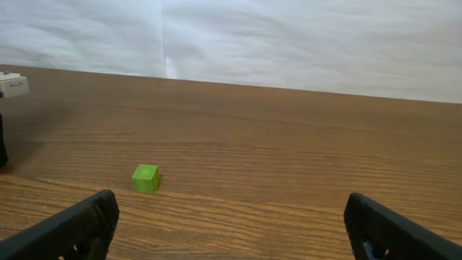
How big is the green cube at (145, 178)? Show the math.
Physical size ≈ 3.6 cm
Edge pixels: (144, 192), (147, 165)
Size in pixels = √((147 - 144)² + (192 - 165)²) = 27 px
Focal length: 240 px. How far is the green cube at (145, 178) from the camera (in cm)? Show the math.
Distance from the camera = focal length × physical size / size in pixels = 240 × 3.6 / 27 = 32.0 cm
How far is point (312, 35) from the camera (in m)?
0.549
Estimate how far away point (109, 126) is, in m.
0.439
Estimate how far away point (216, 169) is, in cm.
36.0
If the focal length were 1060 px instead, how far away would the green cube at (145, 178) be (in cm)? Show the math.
Distance from the camera = focal length × physical size / size in pixels = 1060 × 3.6 / 27 = 141.3 cm
